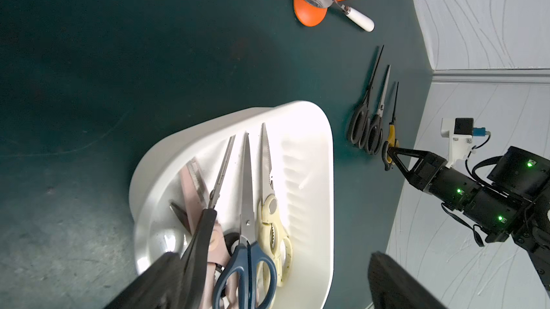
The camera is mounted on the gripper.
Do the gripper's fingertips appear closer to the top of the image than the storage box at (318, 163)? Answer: no
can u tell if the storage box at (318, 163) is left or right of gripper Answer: right
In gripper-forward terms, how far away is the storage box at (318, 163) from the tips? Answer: around 117 millimeters
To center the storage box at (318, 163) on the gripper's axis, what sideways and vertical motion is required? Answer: right: 40 millimeters, then down: 23 millimeters
